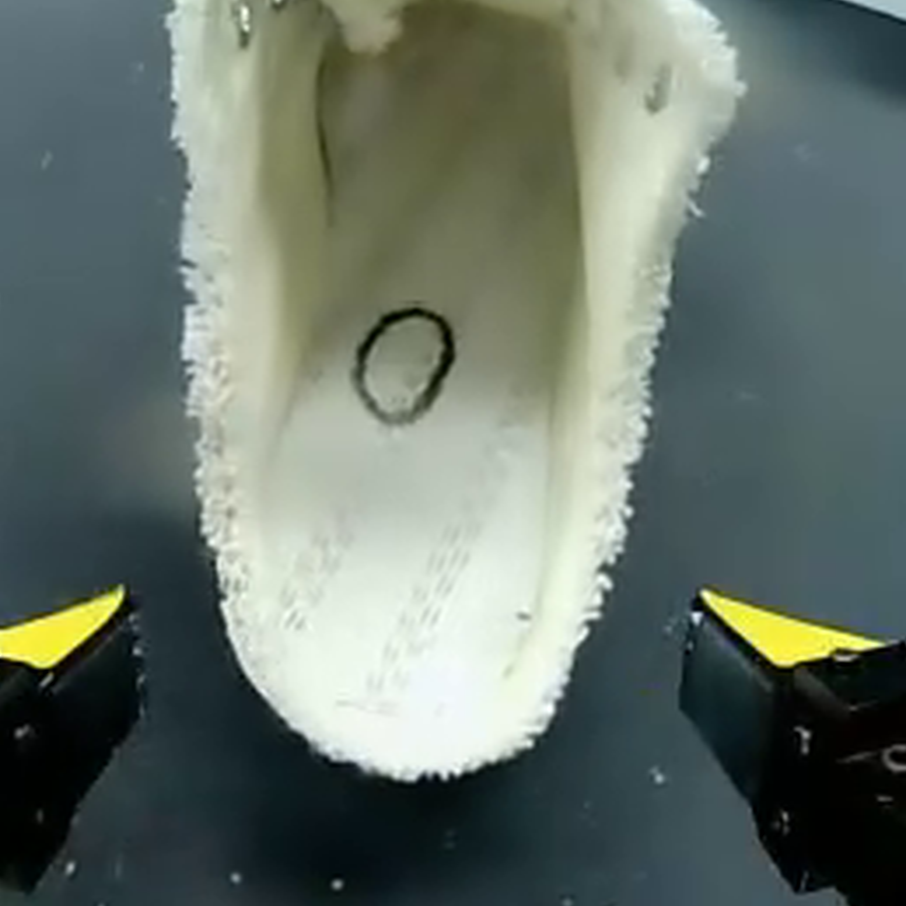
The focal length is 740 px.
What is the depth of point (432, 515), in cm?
16.0
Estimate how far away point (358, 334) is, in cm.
17.9
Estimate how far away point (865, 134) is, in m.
0.268
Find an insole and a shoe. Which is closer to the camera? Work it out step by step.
Insole: at (404, 484), depth ≈ 16.2 cm
Shoe: at (428, 113), depth ≈ 21.1 cm
Compare the depths: 16.2 < 21.1
Answer: insole
